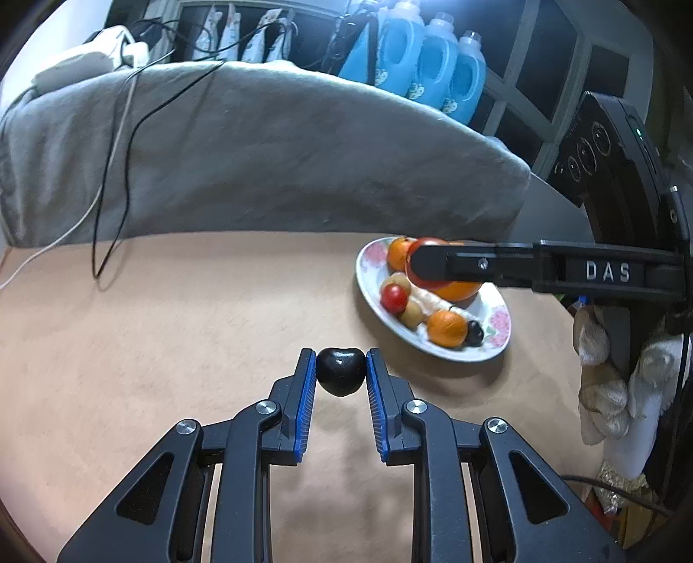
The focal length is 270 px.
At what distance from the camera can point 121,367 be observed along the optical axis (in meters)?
0.137

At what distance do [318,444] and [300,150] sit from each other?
0.863 ft

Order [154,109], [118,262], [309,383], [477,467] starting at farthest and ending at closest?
1. [118,262]
2. [154,109]
3. [309,383]
4. [477,467]

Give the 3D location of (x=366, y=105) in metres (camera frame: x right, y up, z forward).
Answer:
(0.026, 0.191, 0.232)

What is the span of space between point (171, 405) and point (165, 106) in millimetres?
250

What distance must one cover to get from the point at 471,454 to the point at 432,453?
19mm

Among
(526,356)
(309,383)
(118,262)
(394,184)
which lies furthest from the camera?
(394,184)

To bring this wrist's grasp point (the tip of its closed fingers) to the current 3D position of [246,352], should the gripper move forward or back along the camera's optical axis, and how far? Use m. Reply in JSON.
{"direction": "forward", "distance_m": 0.054}

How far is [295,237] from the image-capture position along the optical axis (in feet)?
1.017

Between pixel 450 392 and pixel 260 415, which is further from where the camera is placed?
pixel 450 392

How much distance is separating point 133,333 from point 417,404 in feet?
0.672

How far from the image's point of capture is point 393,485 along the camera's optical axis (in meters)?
0.134

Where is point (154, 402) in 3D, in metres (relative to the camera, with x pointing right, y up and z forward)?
(-0.123, -0.076, 0.132)

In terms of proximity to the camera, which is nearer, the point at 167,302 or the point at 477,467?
the point at 477,467

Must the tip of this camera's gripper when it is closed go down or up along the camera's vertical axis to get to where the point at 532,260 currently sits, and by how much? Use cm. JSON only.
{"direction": "up", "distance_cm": 4.4}

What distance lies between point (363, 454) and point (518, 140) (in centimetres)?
188.7

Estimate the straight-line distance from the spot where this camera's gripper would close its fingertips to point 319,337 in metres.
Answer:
0.086

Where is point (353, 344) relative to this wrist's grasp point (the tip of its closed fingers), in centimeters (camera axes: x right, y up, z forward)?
(1.0, -1.3, 8.7)

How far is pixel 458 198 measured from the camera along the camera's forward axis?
0.365 m

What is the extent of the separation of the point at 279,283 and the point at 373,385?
0.564 feet

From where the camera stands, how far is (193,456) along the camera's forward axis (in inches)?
2.15

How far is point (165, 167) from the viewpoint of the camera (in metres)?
0.204

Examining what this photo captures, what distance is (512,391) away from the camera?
21.0cm

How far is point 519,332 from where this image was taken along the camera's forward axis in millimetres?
281

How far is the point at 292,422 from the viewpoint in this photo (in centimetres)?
7.3

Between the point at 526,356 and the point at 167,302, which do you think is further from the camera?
the point at 526,356

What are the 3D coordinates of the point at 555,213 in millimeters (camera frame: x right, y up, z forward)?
(563, 195, 511)
